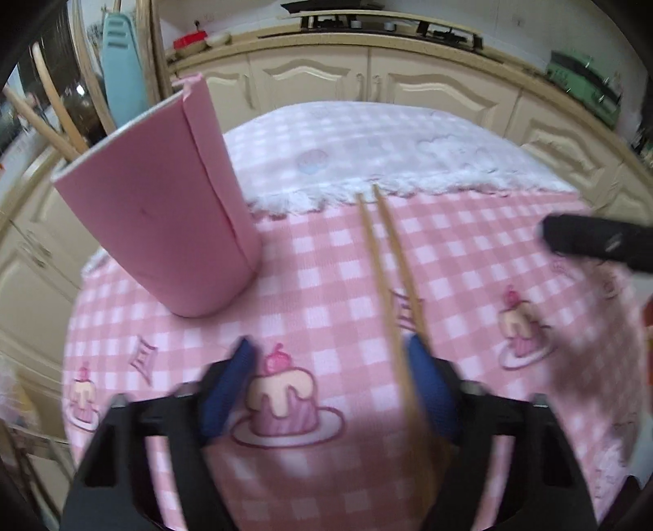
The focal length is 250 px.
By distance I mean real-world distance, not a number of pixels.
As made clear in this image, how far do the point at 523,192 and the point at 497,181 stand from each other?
3.6 centimetres

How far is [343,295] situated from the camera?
0.137m

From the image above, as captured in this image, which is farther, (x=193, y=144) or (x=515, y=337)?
(x=515, y=337)

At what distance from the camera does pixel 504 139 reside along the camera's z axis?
9.35 inches

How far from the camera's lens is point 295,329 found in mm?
128

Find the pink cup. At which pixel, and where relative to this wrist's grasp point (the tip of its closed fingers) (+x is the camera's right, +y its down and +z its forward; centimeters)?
(163, 220), offset (-6.0, -5.4, -5.5)

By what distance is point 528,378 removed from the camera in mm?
101

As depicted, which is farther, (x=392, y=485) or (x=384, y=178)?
(x=384, y=178)

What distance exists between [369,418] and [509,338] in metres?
0.093

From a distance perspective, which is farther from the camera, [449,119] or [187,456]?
[449,119]

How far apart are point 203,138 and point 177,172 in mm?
18

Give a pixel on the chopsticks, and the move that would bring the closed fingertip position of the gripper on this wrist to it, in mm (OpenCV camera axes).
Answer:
[403,265], offset (44, -40, 14)

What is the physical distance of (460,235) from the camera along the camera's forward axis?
0.511 feet

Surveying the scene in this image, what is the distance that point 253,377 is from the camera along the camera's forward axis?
0.114m

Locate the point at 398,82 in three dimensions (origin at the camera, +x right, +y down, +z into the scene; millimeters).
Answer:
(186, -511, 512)

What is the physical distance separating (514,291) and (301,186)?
0.556ft

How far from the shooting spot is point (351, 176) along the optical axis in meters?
0.188

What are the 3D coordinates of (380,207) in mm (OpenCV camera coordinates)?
(36, -46, 170)

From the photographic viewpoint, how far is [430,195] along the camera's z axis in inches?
6.98
